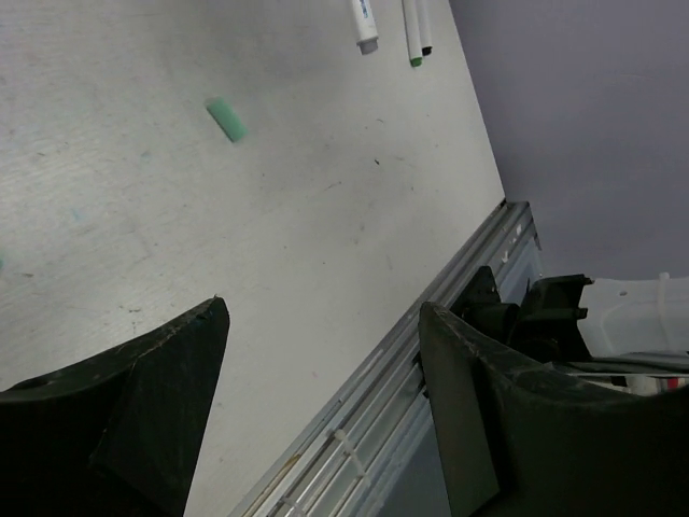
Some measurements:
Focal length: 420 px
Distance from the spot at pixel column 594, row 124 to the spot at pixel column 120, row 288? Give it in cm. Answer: ~62.9 centimetres
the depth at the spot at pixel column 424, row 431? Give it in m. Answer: ~0.462 metres
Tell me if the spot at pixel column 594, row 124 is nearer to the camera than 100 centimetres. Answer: yes
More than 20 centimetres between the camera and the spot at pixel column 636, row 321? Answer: yes
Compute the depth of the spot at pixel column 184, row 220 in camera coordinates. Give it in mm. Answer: ~277 millimetres
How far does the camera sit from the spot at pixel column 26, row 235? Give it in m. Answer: ~0.215 metres
